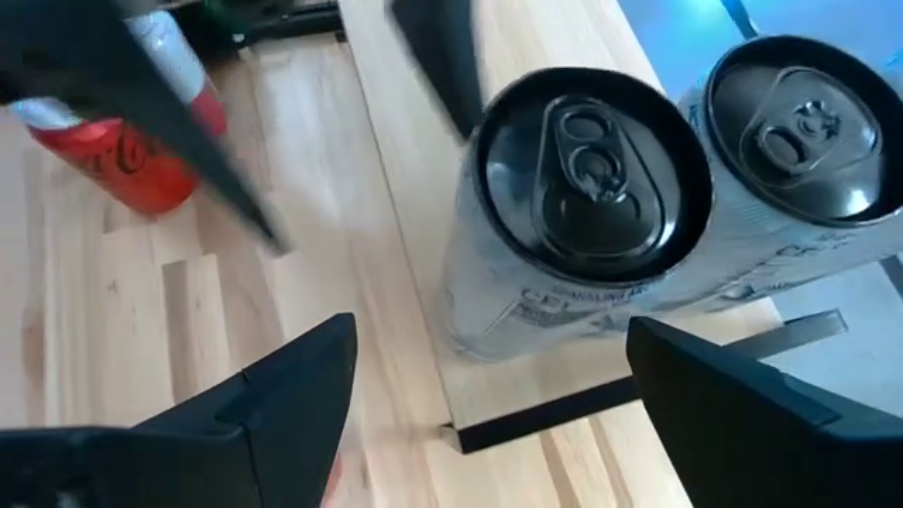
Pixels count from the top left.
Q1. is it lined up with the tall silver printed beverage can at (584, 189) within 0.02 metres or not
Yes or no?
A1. No

